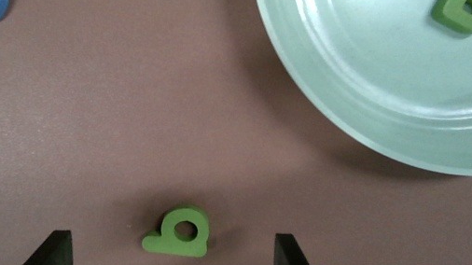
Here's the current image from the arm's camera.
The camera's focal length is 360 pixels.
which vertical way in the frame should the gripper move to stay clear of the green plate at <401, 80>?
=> Down.
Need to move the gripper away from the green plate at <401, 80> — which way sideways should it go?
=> Left.
